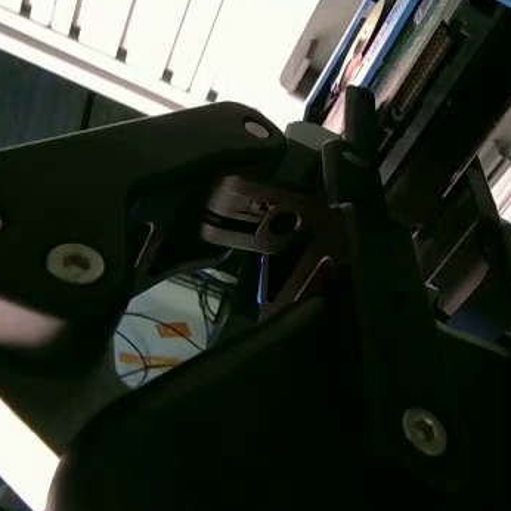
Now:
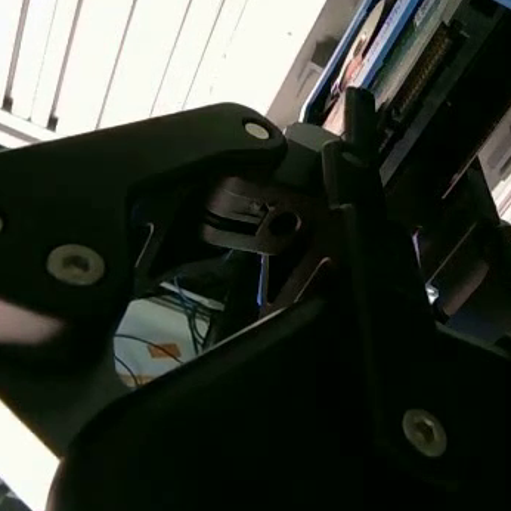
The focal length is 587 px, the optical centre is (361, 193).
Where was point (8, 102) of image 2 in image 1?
[26, 8]
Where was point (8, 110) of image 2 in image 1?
[26, 15]
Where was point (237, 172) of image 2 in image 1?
on the gripper
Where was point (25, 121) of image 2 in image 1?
[45, 29]
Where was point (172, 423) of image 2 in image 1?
on the gripper
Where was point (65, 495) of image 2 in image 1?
on the gripper
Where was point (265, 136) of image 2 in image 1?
on the gripper
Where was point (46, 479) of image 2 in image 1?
on the gripper
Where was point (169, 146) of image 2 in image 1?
on the gripper
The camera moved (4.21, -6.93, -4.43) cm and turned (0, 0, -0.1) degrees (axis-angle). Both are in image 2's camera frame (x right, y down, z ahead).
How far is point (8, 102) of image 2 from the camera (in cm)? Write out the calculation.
Match in image 1: (26, 8)
Lens distortion: too large to triangulate
Depth ≈ 50.9 cm
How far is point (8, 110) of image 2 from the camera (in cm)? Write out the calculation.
Match in image 1: (26, 15)
Lens distortion: too large to triangulate
Depth ≈ 51.2 cm
